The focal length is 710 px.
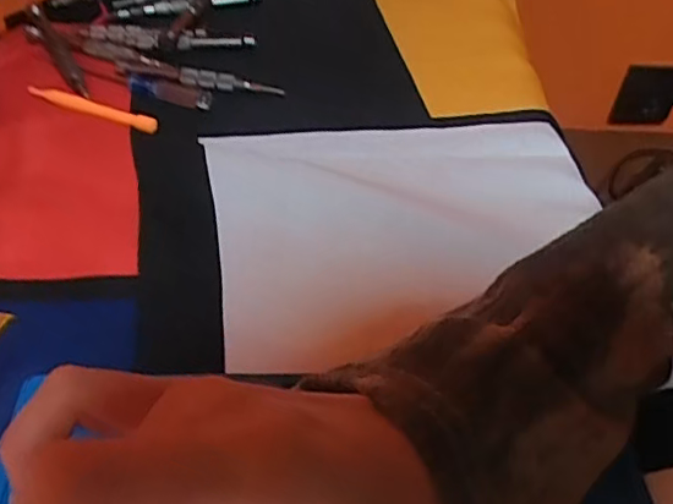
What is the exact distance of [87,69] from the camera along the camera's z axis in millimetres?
432

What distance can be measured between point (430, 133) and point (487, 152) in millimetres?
35

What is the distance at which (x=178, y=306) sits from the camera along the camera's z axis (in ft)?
1.010

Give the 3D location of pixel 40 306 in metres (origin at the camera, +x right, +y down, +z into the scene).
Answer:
(-0.126, 0.023, 0.303)

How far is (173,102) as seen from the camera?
409 mm

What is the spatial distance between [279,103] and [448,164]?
0.364 feet

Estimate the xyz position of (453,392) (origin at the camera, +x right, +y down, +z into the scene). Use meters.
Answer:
(0.034, 0.041, 0.209)

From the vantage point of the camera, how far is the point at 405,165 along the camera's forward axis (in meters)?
0.379

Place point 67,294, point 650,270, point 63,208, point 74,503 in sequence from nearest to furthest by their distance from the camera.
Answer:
1. point 74,503
2. point 650,270
3. point 67,294
4. point 63,208

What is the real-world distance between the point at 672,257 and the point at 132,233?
23.2 cm

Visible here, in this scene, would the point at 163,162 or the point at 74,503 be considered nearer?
the point at 74,503

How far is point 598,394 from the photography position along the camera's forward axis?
244 millimetres

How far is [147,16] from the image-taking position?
48.0 centimetres

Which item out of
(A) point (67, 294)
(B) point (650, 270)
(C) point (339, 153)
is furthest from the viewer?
(C) point (339, 153)

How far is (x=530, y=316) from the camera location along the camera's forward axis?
0.783 feet

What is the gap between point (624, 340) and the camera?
25.0cm

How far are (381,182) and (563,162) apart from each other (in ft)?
0.355

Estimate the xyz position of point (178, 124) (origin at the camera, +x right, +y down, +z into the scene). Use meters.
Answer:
(-0.089, -0.072, 0.398)

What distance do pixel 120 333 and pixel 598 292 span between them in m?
0.191

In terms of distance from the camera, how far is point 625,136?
3.101 ft

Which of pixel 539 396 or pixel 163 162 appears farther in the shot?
pixel 163 162

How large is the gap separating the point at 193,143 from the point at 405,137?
4.62 inches

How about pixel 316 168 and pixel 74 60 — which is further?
pixel 74 60
